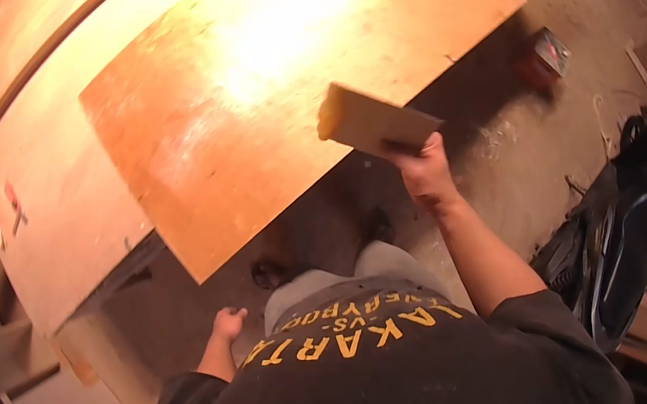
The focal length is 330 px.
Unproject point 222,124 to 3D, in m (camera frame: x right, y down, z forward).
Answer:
(-0.221, -0.167, 0.675)

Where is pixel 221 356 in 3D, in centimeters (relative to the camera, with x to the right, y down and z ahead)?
(-20.0, 30.3, 56.4)

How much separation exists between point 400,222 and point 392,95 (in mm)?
822

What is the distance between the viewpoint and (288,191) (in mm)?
676

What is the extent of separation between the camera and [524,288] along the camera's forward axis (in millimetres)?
360

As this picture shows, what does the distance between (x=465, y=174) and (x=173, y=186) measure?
1441 mm

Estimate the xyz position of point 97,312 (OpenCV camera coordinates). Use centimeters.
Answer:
(-120.4, 60.7, 136.1)

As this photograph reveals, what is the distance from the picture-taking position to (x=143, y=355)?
1.47m

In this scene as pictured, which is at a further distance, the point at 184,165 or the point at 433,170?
the point at 184,165

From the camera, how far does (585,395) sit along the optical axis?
150mm

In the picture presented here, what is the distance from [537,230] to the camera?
1537 millimetres

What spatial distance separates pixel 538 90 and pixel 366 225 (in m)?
1.27

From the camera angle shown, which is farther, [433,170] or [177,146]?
[177,146]

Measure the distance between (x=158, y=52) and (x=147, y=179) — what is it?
1.046 ft

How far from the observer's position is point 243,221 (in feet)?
2.21

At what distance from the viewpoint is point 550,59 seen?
1286 mm

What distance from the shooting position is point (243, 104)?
0.69 meters

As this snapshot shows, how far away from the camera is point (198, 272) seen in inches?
26.28

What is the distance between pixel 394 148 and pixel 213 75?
0.50m

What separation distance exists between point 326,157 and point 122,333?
5.158ft

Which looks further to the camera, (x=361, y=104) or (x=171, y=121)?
(x=171, y=121)
